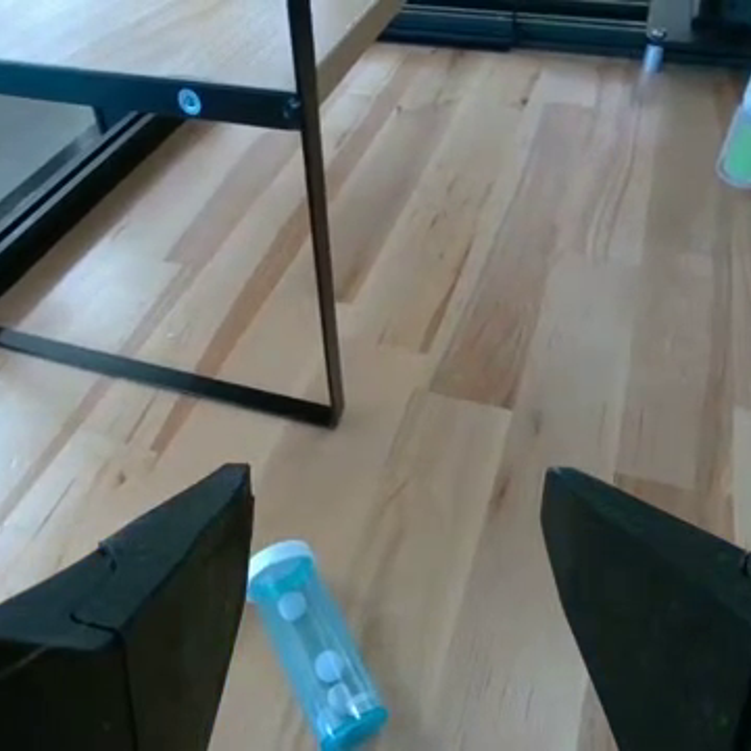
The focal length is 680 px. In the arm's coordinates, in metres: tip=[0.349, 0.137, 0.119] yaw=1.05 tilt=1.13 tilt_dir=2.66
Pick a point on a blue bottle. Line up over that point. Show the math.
Blue bottle: pixel (343, 708)
Going straight down, the gripper lands at: (415, 747)
Gap right in the image ≈ -0.021 m
Gap up in the image ≈ 0.008 m
Image right, in the arm's axes = (cos(yaw), sin(yaw)) = (cos(1.05), sin(1.05)) = (0.498, 0.867)
Image up, in the arm's axes = (-sin(yaw), cos(yaw)) = (-0.867, 0.498)
Move = gap right × image right + gap up × image up = -0.021 × (0.498, 0.867) + 0.008 × (-0.867, 0.498) = (-0.017, -0.014) m
Goal = tip + move = (0.349, 0.137) + (-0.017, -0.014) = (0.332, 0.123) m
Length of the move = √((-0.017)² + (-0.014)²) = 0.022 m
Already lined up (within 0.02 m)? 0.022 ≥ 0.02, so no
